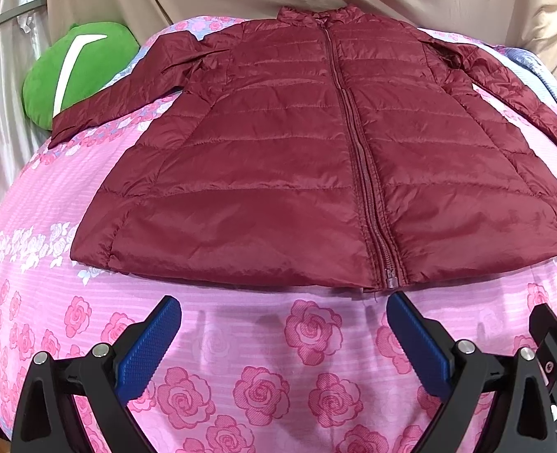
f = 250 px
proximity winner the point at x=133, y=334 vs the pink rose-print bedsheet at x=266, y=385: the point at x=133, y=334
